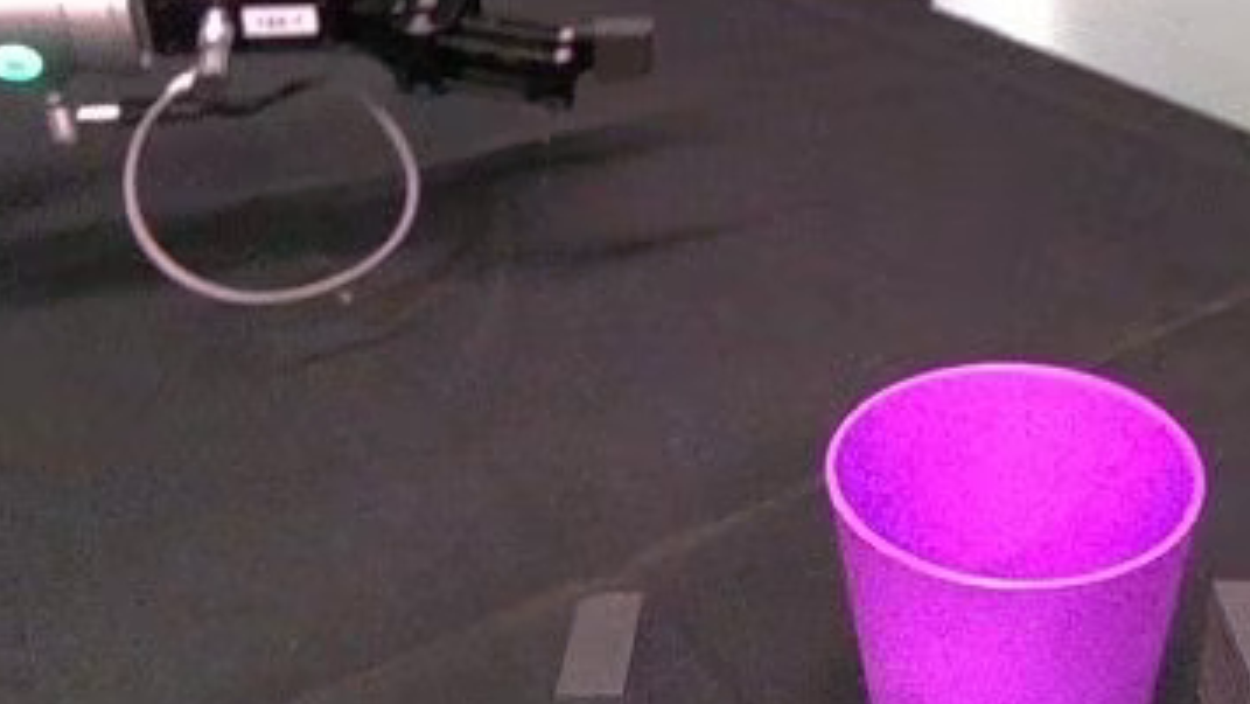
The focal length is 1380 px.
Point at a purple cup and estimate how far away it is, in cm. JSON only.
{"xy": [1020, 502], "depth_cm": 27.0}
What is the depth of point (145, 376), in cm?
42.7
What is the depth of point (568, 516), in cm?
35.6
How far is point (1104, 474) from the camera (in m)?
0.258
